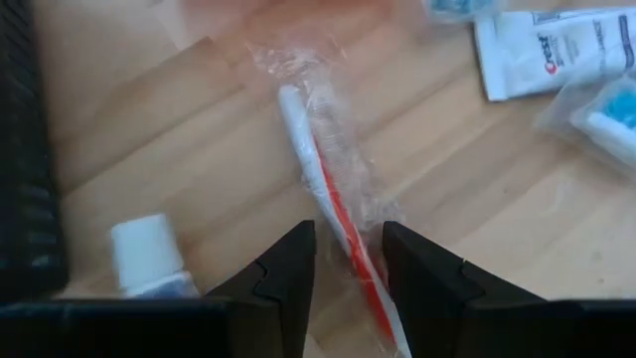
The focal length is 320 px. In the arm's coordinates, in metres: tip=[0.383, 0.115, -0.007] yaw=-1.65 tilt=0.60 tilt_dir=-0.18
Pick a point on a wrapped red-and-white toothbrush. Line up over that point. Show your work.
Wrapped red-and-white toothbrush: pixel (333, 213)
Where the gripper would land: (350, 238)
Error right in the picture ≈ -0.006 m
Error up in the picture ≈ 0.009 m
Picture right, in the arm's axes = (cos(yaw), sin(yaw)) = (cos(-1.65), sin(-1.65)) = (-0.079, -0.997)
Picture up, in the arm's axes = (-sin(yaw), cos(yaw)) = (0.997, -0.079)
Move = error right · picture right + error up · picture up = -0.006 · (-0.079, -0.997) + 0.009 · (0.997, -0.079) = (0.009, 0.005) m
New position = tip + move = (0.383, 0.115) + (0.009, 0.005) = (0.392, 0.120) m
Distance to move = √(0.009² + 0.005²) = 0.010 m
Lined up before the move (within 0.02 m)? 0.010 < 0.02, so yes
